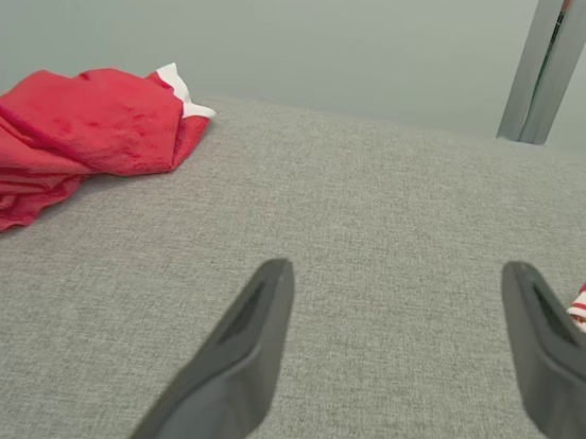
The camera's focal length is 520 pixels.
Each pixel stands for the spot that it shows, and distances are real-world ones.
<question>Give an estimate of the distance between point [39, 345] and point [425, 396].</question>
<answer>About 15.8 cm.</answer>
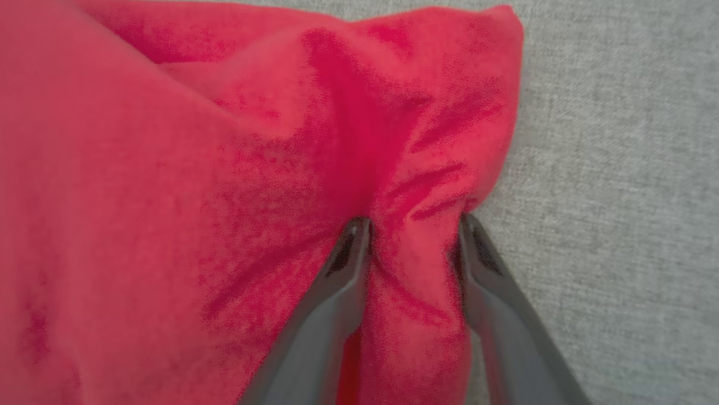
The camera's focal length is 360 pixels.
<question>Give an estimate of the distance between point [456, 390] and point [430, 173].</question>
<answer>About 5.5 cm.</answer>
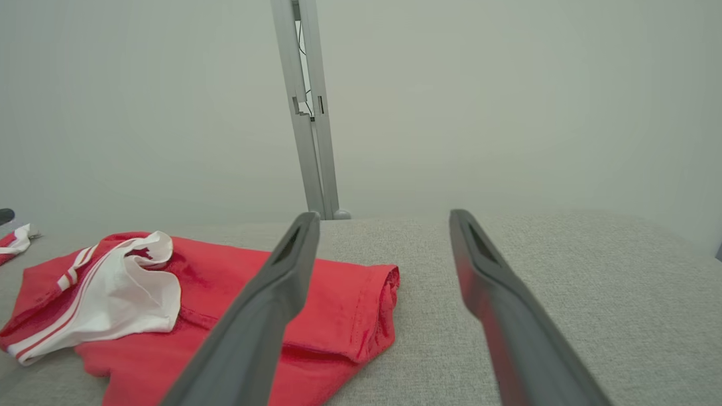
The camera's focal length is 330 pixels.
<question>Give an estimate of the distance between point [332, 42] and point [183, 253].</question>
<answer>About 48.8 cm.</answer>
